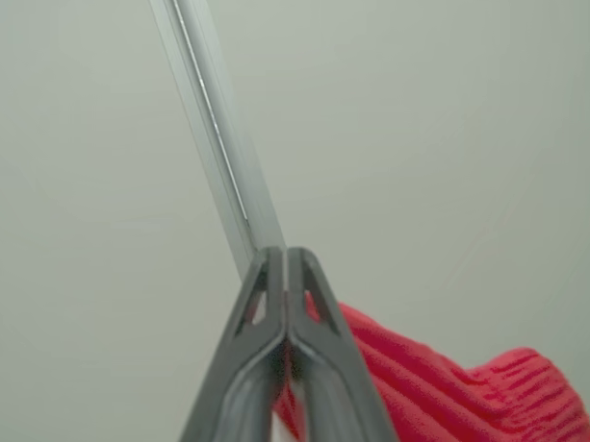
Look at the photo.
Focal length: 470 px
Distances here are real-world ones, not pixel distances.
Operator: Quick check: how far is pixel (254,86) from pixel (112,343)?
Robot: 34.6 centimetres.
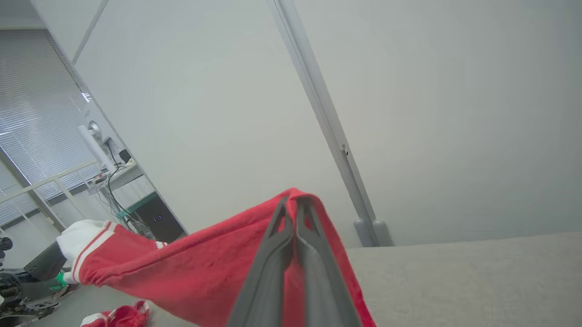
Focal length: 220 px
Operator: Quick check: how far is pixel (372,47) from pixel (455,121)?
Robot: 24.5 centimetres.
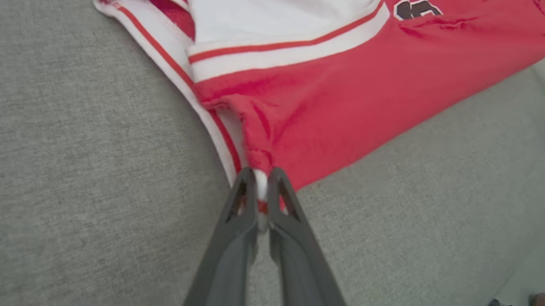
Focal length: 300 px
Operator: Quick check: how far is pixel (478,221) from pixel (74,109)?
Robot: 26.0 centimetres.
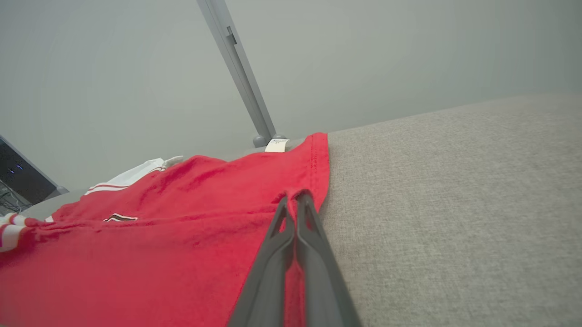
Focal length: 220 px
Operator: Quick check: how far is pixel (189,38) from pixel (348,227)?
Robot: 56.4 centimetres.
